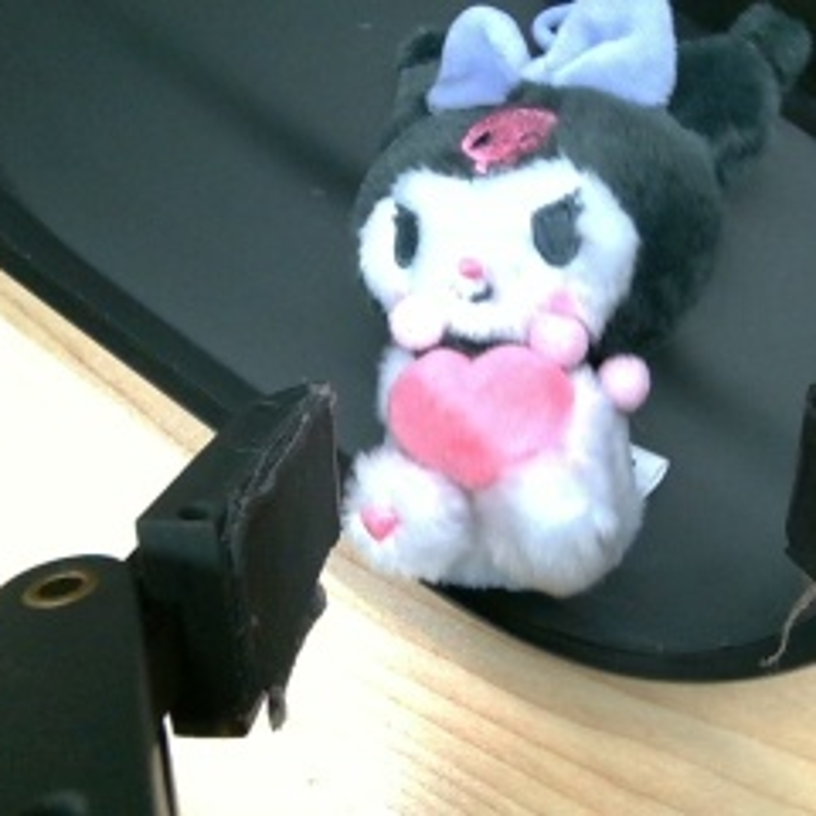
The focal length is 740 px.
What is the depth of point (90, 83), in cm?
19.7
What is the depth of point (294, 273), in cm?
18.4
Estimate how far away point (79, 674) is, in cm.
5.5
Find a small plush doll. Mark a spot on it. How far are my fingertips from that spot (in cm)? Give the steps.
Where the fingertips would meet: at (563, 450), depth ≈ 11.2 cm
Small plush doll: at (552, 168), depth ≈ 13.0 cm
Ahead = object depth − fingertip depth = 13.0 − 11.2 = 1.8 cm
Right of the fingertips ≈ -0.1 cm
Down from the fingertips ≈ -4.8 cm
Total distance = √(ahead² + right² + down²) = √(1.8² + (-0.1)² + (-4.8)²) = 5.1 cm
